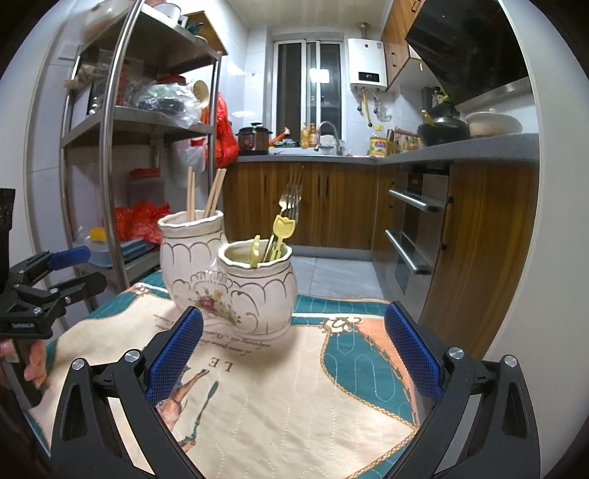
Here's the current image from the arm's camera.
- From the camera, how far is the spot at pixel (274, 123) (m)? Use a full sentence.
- The z-distance from the camera to the spot at pixel (274, 123) is 2.118 m.
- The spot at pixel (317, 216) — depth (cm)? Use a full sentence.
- The spot at pixel (317, 216) appears at a camera distance of 167.2 cm.
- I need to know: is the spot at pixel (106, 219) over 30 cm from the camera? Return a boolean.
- true
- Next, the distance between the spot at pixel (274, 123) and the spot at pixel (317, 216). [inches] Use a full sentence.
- The distance from the spot at pixel (274, 123) to the spot at pixel (317, 216) is 47.3 in.
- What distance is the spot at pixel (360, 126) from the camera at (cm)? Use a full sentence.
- The spot at pixel (360, 126) lies at roughly 186.8 cm from the camera.
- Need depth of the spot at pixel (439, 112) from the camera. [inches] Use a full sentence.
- The estimated depth of the spot at pixel (439, 112) from the camera is 48.2 in.
